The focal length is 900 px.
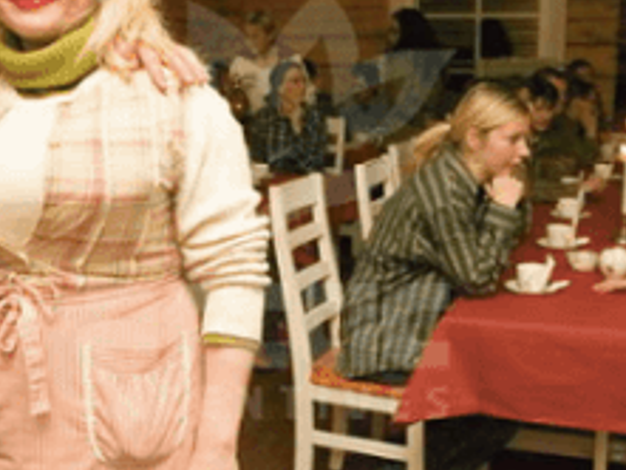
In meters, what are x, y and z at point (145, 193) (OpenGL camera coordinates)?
(-0.21, 0.05, -1.12)

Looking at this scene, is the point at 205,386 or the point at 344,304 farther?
the point at 344,304

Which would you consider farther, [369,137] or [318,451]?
[369,137]

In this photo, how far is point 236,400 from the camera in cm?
118

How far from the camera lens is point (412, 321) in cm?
240

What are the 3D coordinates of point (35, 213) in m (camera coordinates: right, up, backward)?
(-0.34, 0.03, -1.09)

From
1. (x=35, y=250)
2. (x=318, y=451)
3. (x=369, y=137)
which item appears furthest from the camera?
(x=369, y=137)

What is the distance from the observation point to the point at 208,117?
1161 mm

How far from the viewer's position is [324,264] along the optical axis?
2799mm

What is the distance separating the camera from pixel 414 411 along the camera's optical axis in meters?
2.24

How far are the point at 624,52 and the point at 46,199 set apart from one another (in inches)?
235

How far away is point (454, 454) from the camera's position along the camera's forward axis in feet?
8.50

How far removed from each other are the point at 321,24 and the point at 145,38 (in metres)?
6.08

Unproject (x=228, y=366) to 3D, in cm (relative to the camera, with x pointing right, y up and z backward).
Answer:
(-11, -17, -118)

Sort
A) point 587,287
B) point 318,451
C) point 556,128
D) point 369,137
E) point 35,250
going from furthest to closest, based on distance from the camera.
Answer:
point 369,137, point 556,128, point 318,451, point 587,287, point 35,250

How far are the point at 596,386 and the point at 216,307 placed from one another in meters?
1.26

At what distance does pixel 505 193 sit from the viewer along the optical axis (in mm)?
2331

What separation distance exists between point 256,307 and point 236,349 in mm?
61

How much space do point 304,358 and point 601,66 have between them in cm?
466

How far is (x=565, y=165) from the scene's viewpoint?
3.78 m

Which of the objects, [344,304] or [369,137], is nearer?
[344,304]

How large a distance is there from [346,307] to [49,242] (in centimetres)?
148

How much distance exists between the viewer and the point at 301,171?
163 inches
